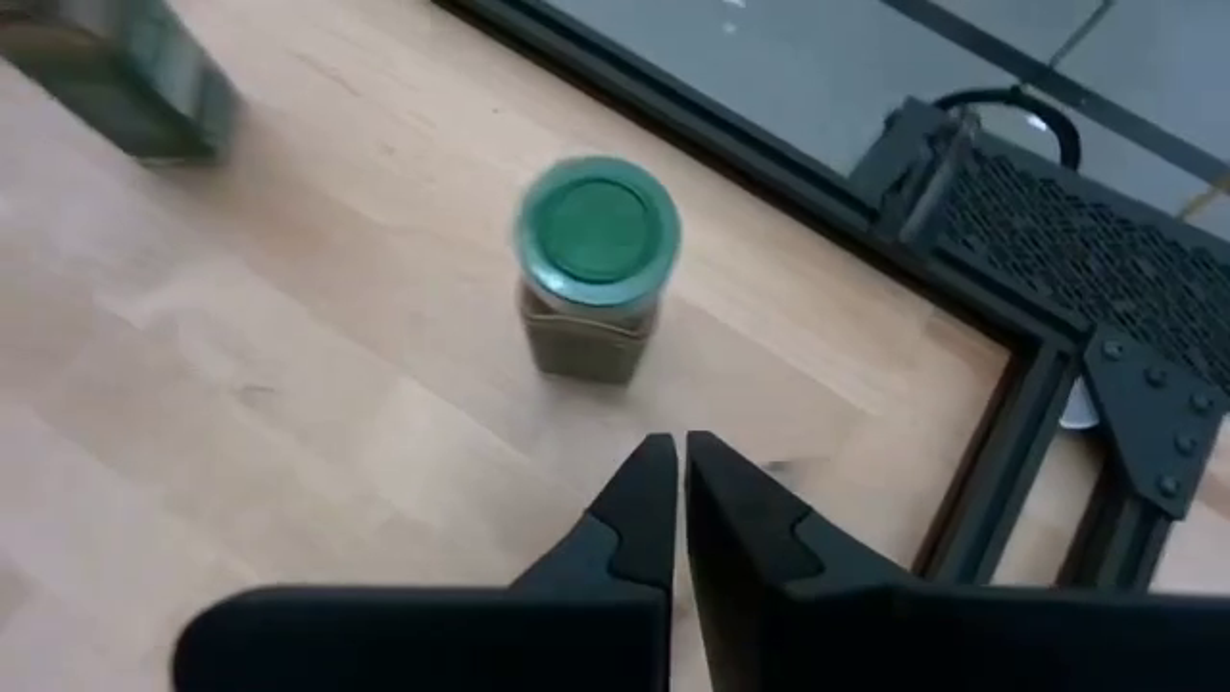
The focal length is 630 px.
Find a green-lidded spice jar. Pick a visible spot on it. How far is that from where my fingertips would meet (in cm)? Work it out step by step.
Where the fingertips would meet: pixel (678, 456), depth ≈ 10.9 cm
Green-lidded spice jar: pixel (600, 218), depth ≈ 16.8 cm
Forward = object depth − fingertip depth = 16.8 − 10.9 = 5.9 cm
Right of the fingertips ≈ -1.5 cm
Down from the fingertips ≈ -5.4 cm
Straight-line distance = √(forward² + right² + down²) = √(5.9² + (-1.5)² + (-5.4)²) = 8.1 cm
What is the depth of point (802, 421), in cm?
26.3
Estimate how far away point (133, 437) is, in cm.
24.8
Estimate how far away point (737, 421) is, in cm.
26.1
